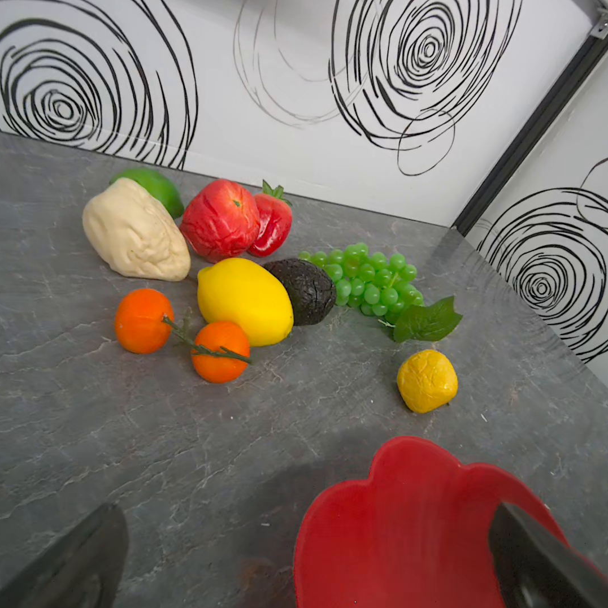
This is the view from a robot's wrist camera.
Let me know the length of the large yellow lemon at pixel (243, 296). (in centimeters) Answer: It's about 8.8 cm long.
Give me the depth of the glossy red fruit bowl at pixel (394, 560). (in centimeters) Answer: Around 25.1 cm.
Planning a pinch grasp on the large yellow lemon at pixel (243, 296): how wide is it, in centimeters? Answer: 5.0 cm or so.
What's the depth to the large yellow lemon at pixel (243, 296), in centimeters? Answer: Roughly 29.9 cm.
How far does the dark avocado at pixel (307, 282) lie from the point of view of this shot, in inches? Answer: Roughly 13.6 in from the viewpoint.
